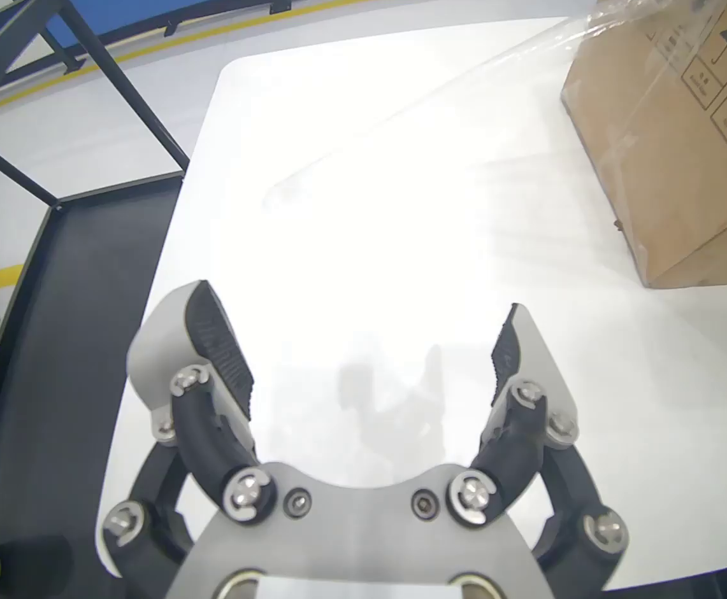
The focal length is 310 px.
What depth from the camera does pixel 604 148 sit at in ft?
0.815

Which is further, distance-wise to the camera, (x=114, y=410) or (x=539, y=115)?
(x=114, y=410)

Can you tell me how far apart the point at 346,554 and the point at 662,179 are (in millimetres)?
277

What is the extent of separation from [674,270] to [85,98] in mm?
2505

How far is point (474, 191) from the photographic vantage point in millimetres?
277

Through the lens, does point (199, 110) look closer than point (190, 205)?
No

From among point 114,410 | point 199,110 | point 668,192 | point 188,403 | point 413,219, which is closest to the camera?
point 188,403

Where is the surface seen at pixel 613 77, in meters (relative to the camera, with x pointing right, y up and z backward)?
(0.201, 0.179, -0.223)

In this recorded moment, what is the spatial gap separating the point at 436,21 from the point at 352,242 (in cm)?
195.9

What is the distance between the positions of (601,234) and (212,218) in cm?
35.8

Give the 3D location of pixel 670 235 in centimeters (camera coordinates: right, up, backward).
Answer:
(20.5, 4.2, -19.0)

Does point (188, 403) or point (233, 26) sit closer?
point (188, 403)

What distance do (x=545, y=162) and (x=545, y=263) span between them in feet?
0.370

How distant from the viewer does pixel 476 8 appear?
1.536 m

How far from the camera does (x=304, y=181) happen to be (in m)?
0.312

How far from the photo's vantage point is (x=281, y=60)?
408mm

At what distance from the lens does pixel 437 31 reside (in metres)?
0.392

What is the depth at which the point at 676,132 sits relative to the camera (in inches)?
6.81

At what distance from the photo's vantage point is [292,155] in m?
0.330

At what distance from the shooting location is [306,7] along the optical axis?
5.649 ft

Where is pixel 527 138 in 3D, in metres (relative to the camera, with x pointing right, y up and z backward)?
(0.163, 0.161, -0.294)

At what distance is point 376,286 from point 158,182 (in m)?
0.625

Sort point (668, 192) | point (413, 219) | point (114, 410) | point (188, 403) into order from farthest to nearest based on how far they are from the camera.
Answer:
point (114, 410), point (413, 219), point (668, 192), point (188, 403)
